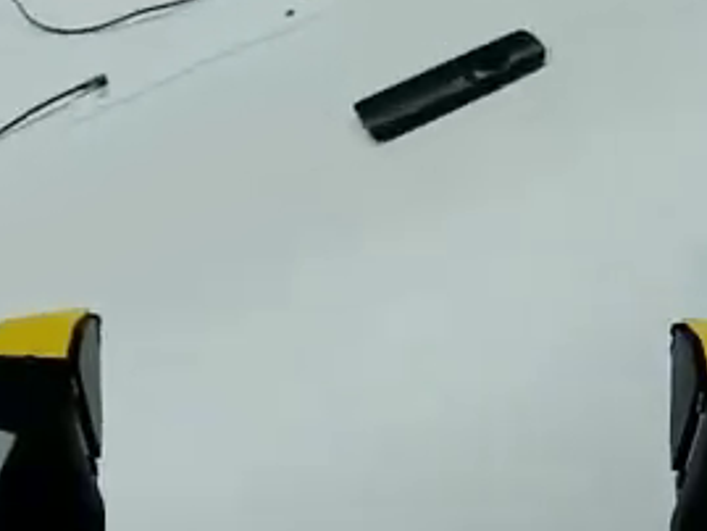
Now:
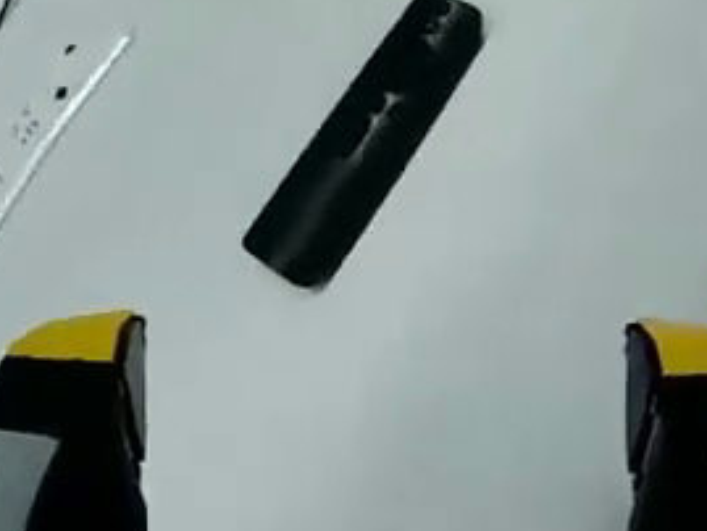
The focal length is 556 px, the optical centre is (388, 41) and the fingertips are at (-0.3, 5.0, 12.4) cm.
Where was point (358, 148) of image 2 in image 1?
[446, 88]
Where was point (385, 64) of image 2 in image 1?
[481, 55]
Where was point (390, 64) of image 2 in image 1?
[484, 56]
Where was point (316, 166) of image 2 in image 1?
[417, 87]
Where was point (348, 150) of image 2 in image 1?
[440, 87]
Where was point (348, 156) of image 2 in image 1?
[438, 90]
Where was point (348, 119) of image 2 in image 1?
[446, 72]
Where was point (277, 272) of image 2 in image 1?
[365, 127]
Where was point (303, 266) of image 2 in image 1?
[381, 128]
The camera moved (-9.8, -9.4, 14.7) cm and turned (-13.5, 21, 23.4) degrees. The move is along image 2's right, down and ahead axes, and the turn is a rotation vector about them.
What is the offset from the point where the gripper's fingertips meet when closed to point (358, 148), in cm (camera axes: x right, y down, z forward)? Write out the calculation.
Match in image 1: (446, 88)
Lens distortion: small
With the camera's turn undone = (446, 88) rotated by (13.5, -21, -23.4) degrees = (230, -27)
Parallax in y = -27 - 148 = -175 px
Pixels from centre = -27 - 41 = -68 px
Depth = (focal length * move down - pixels from centre * move ahead) / parallax = (556 * (-9.4) - (-68) * 14.7) / (-175) = (-5226.4 - (-999.6)) / (-175) = -4226.8 / (-175) = 24.2 cm
Right of the camera = (x - centre x) * depth / focal length = (358 - 388) * 24.2 / 556 = -1.3 cm
Down from the camera = (y - centre y) * depth / focal length = (148 - 41) * 24.2 / 556 = 4.7 cm
From the fingertips = (right, down, depth) - fingertips = (-1.3, 4.7, 24.2) - (-0.3, 5.0, 12.4) = (-1.0, -0.3, 11.8) cm
Between the fingers? no
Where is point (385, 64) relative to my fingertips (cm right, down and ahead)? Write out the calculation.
Match in image 1: (481, 55)
Lens distortion: small
With the camera's turn undone = (481, 55) rotated by (13.5, -21, -23.4) degrees = (250, -73)
Parallax in y = -73 - 64 = -137 px
Pixels from centre = -73 - 41 = -114 px
Depth = (focal length * move down - pixels from centre * move ahead) / parallax = (556 * (-9.4) - (-114) * 14.7) / (-137) = (-5226.4 - (-1675.8)) / (-137) = -3550.6 / (-137) = 25.9 cm
Right of the camera = (x - centre x) * depth / focal length = (385 - 388) * 25.9 / 556 = -0.1 cm
Down from the camera = (y - centre y) * depth / focal length = (64 - 41) * 25.9 / 556 = 1.1 cm
From the fingertips = (right, down, depth) - fingertips = (-0.1, 1.1, 25.9) - (-0.3, 5.0, 12.4) = (0.2, -3.9, 13.5) cm
Between the fingers? no
